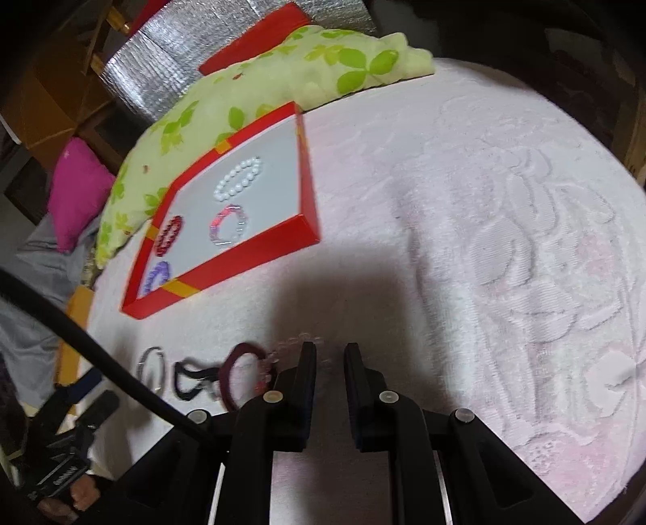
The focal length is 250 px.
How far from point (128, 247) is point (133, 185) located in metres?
0.145

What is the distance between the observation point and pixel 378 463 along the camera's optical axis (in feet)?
0.328

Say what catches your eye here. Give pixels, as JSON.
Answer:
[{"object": "clear pink beaded bracelet", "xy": [283, 355]}]

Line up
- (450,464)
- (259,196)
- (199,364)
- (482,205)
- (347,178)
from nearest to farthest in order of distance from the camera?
(450,464), (482,205), (199,364), (347,178), (259,196)

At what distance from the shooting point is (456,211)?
148mm

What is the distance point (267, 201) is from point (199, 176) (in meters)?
0.237

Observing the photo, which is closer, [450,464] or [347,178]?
[450,464]

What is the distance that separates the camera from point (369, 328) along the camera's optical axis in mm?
136

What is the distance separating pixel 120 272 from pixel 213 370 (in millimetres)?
418

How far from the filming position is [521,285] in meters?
0.109

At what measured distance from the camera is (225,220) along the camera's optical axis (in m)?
0.238

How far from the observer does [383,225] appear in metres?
0.167

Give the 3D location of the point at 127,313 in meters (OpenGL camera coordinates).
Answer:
(-0.247, -0.035, -0.231)

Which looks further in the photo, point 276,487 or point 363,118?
point 363,118

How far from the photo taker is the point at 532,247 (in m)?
0.114

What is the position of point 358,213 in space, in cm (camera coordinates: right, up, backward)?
(2.4, 5.4, -18.2)

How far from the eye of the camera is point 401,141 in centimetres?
20.4

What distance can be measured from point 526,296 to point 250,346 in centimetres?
17.7
